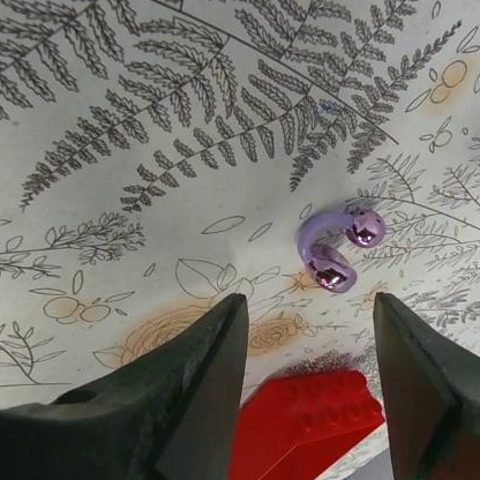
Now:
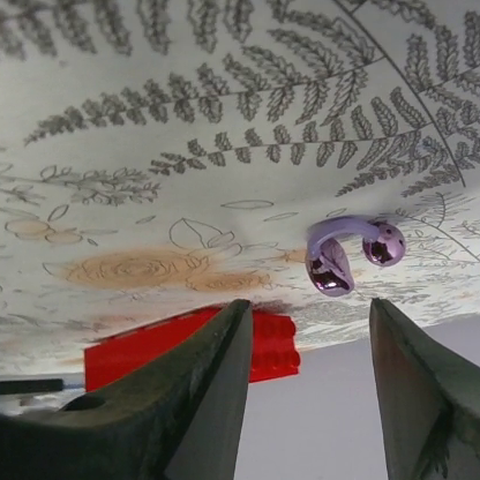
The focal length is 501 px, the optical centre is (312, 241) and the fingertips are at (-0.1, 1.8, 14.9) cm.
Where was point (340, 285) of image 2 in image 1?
[342, 280]
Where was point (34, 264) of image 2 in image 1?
[86, 356]
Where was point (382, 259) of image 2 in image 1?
[367, 237]
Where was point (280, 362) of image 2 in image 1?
[361, 413]
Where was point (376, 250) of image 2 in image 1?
[360, 234]
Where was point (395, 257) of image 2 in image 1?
[379, 235]
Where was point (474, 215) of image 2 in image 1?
[436, 175]
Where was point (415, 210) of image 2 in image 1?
[375, 186]
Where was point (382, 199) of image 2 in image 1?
[334, 181]
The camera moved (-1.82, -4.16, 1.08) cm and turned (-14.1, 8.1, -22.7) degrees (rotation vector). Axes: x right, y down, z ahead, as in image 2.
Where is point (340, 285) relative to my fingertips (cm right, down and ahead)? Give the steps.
In image 1: (342, 280)
Lens distortion: small
Without the rotation = (342, 280) rotated by (14.1, -8.1, 22.7) degrees = (279, 153)
Shift in y = 153 - 285 = -132 px
Pixels from centre = 153 - 241 = -88 px
Depth = (focal length · move down - pixels from centre · move ahead) / shift = (501 · (-4.16) - (-88) · 1.08) / (-132) = (-2084.16 - (-95.04)) / (-132) = -1989.12 / (-132) = 15.1 cm
Right of the camera = (x - centre x) · depth / focal length = (340 - 312) · 15.1 / 501 = 0.8 cm
Down from the camera = (y - centre y) · depth / focal length = (285 - 241) · 15.1 / 501 = 1.3 cm
Offset = (right, down, depth) - fingertips = (0.8, 1.3, 15.1) - (-0.1, 1.8, 14.9) = (0.9, -0.5, 0.2) cm
Between the fingers? yes
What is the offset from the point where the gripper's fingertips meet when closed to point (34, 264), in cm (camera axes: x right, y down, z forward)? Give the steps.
In image 1: (86, 356)
Lens distortion: small
Without the rotation = (86, 356) rotated by (14.1, -8.1, 22.7) degrees = (-8, 120)
Shift in y = 120 - 264 = -144 px
Pixels from centre = 120 - 241 = -121 px
Depth = (focal length · move down - pixels from centre · move ahead) / shift = (501 · (-4.16) - (-121) · 1.08) / (-144) = (-2084.16 - (-130.68)) / (-144) = -1953.48 / (-144) = 13.6 cm
Right of the camera = (x - centre x) · depth / focal length = (34 - 312) · 13.6 / 501 = -7.5 cm
Down from the camera = (y - centre y) · depth / focal length = (264 - 241) · 13.6 / 501 = 0.6 cm
Offset = (right, down, depth) - fingertips = (-7.5, 0.6, 13.6) - (-0.1, 1.8, 14.9) = (-7.4, -1.2, -1.3) cm
Between the fingers? no
